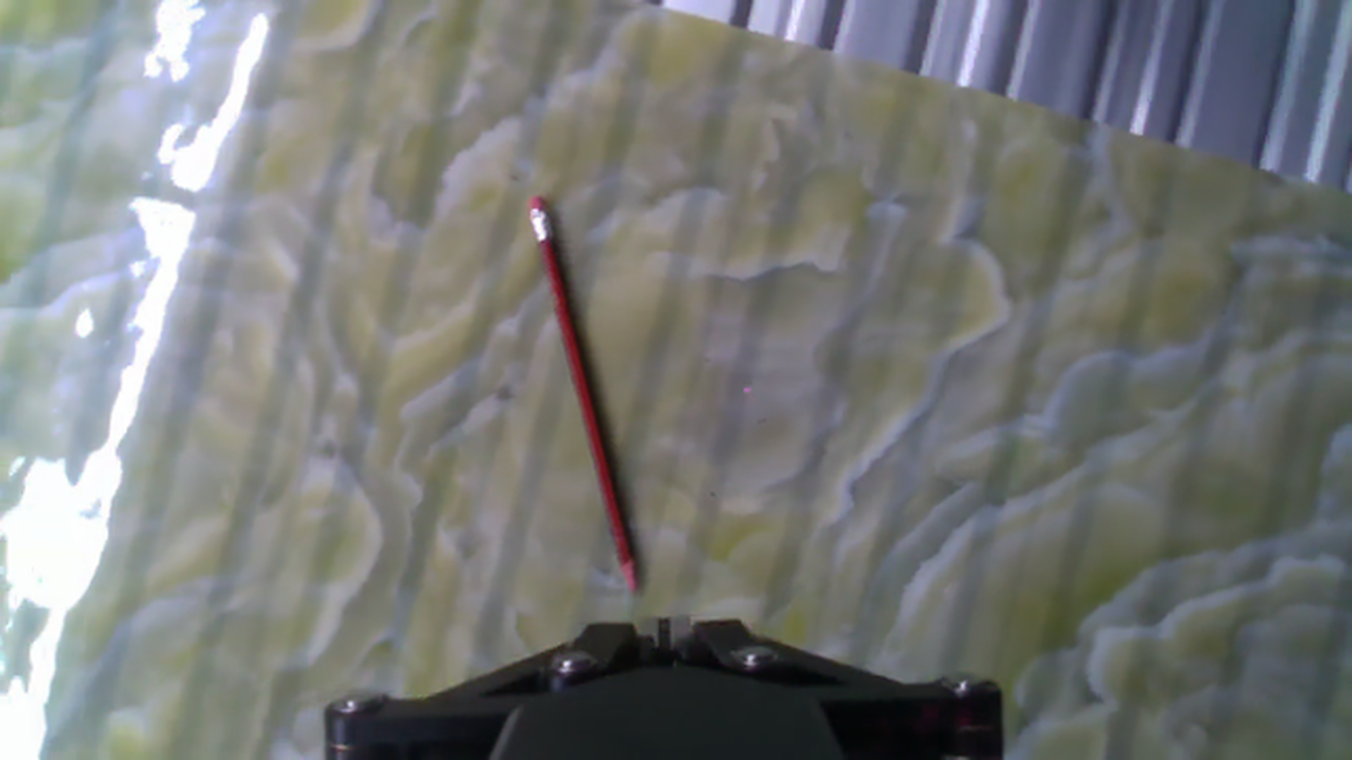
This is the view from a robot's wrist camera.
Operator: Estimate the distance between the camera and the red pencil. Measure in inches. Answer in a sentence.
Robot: It's roughly 16.5 inches from the lens.
